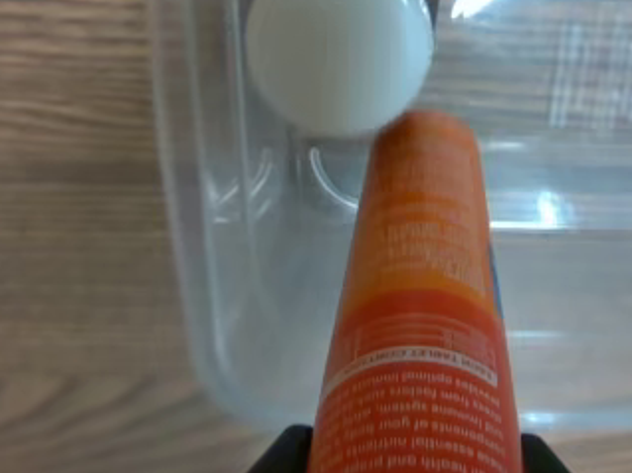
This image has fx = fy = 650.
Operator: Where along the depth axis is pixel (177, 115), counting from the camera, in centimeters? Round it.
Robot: about 23 centimeters
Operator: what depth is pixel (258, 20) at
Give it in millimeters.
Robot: about 98 millimeters
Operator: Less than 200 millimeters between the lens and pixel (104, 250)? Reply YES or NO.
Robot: NO
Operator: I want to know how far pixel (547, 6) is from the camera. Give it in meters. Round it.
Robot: about 0.20 meters
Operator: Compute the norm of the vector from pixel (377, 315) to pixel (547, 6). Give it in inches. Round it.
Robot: about 6 inches
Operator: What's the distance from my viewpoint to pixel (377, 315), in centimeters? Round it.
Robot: about 9 centimeters
